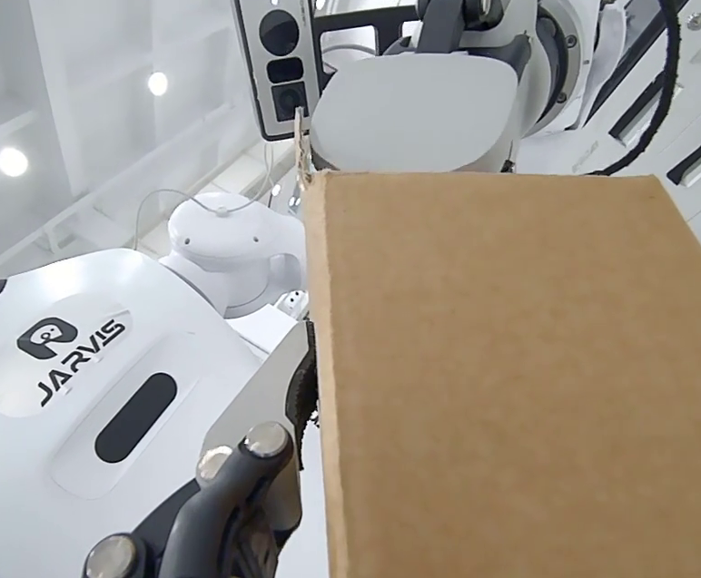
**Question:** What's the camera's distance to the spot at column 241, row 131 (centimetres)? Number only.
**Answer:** 630.8

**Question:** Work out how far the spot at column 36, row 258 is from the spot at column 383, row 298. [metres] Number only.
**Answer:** 5.300

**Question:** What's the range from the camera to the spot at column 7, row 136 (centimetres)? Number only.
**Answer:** 385.5

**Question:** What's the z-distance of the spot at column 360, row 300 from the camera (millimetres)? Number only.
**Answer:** 75

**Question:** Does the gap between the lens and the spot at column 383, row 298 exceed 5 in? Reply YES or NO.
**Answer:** NO

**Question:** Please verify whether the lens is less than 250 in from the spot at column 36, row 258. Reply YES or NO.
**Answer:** YES

